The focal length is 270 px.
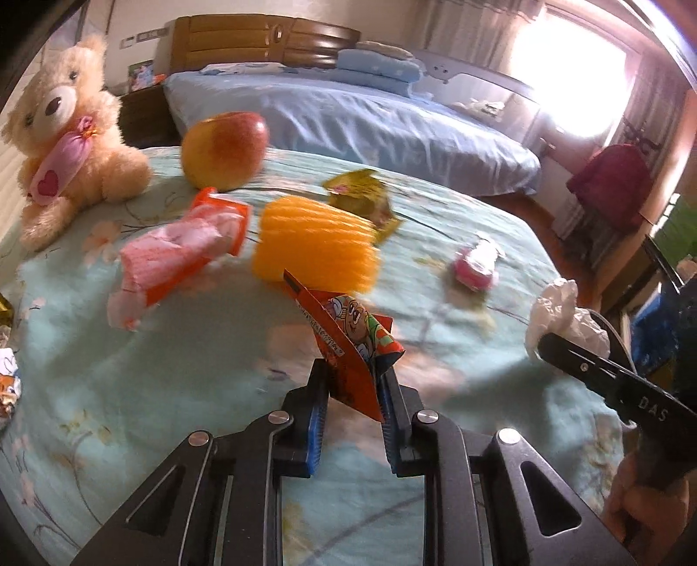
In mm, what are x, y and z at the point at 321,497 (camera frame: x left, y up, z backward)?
(15, -92, -99)

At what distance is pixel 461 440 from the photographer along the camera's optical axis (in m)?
0.063

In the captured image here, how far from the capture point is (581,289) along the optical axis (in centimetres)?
132.8

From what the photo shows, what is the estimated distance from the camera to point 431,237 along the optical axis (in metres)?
0.251

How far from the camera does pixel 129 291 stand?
105 mm

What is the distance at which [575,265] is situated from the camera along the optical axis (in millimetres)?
1522

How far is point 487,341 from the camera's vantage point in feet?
0.594

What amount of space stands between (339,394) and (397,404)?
0.032 m

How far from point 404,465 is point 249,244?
0.593ft

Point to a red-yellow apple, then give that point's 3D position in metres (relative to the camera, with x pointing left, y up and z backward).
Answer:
(224, 150), at (0.112, 0.129, -0.188)

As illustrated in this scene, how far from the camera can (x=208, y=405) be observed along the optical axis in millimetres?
114

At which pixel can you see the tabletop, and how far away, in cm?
[130, 392], 10.2 cm

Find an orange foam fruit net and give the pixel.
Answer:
[316,246]

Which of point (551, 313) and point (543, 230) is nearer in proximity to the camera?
point (551, 313)

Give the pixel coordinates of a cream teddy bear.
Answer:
(69,143)

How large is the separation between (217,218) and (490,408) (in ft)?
0.694

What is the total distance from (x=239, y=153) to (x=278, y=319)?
0.516 feet

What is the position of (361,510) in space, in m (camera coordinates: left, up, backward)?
(-0.004, -0.100, -0.097)

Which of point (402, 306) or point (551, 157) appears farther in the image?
point (551, 157)

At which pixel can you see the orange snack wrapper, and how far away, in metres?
(348, 344), 0.097 metres

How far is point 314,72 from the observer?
4.591ft

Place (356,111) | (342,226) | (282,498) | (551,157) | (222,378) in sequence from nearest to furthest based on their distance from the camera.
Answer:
(282,498)
(222,378)
(342,226)
(356,111)
(551,157)

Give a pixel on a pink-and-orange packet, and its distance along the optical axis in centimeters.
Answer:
(183,252), 12.8 centimeters
